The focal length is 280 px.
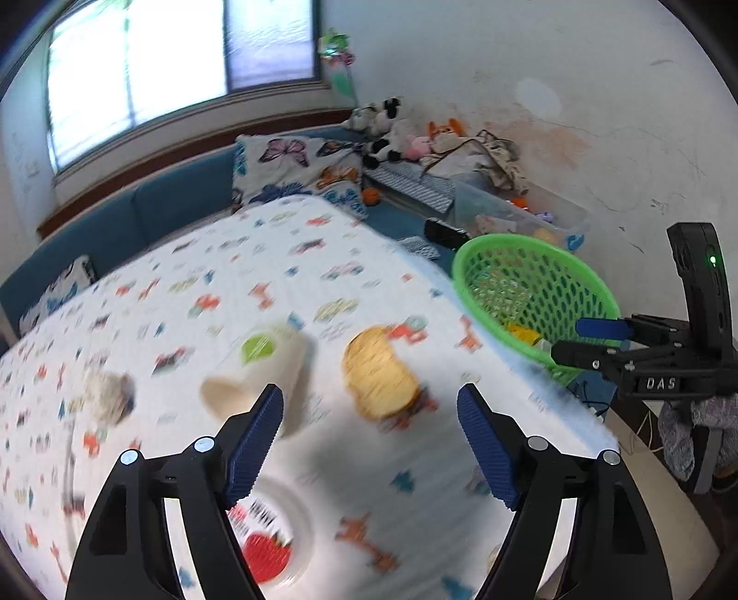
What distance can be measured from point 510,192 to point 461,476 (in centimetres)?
102.7

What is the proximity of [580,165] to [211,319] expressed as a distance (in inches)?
42.06

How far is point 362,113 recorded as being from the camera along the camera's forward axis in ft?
3.805

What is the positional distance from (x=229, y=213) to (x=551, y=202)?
1.280 metres

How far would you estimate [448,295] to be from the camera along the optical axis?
1.055 feet

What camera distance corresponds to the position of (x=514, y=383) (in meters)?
0.234

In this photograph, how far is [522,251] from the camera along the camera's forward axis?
0.428 meters

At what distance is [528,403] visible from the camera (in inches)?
8.56

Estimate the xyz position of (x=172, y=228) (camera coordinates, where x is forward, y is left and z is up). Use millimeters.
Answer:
(973, 842, 368)

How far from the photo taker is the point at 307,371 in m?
0.251

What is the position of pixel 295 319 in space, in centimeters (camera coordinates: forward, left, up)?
(29.9, 7.8, -0.6)

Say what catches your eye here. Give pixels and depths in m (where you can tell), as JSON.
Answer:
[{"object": "green perforated plastic basket", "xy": [539, 286], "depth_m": 0.445}, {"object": "round orange-yellow peel", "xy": [380, 372], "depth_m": 0.234}, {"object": "crumpled tissue", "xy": [107, 396]}, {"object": "green label", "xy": [258, 348], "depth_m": 0.191}]

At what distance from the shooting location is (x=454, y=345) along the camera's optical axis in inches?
10.54

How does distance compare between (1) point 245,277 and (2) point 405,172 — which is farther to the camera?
(2) point 405,172

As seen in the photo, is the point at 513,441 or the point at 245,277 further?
the point at 245,277

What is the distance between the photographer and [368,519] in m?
0.159

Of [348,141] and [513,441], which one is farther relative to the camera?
[348,141]

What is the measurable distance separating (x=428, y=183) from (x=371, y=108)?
0.660 metres
